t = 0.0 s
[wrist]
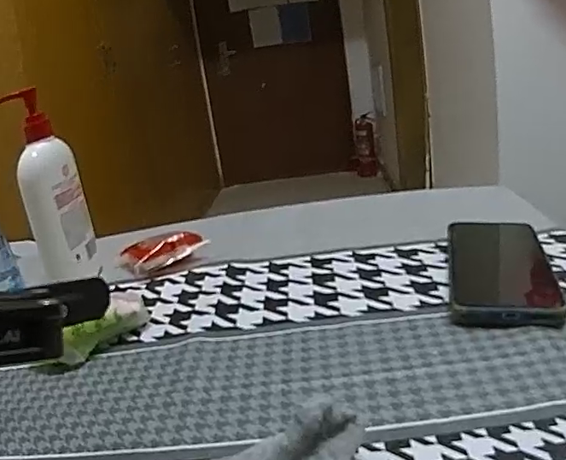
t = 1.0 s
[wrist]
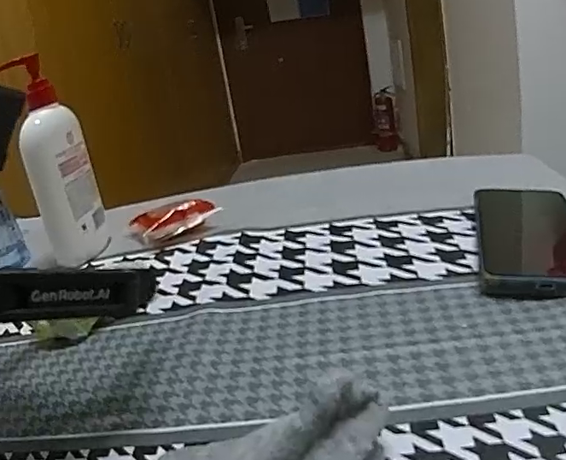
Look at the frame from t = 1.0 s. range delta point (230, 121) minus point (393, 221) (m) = 3.48
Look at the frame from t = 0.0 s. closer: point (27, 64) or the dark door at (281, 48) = point (27, 64)
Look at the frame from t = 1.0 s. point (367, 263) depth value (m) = 0.35
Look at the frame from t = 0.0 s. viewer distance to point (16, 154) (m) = 1.46
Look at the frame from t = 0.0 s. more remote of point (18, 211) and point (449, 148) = point (449, 148)
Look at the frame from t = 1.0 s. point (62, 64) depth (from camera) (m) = 1.51
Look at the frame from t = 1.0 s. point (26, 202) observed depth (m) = 1.54
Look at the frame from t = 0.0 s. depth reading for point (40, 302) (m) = 0.16
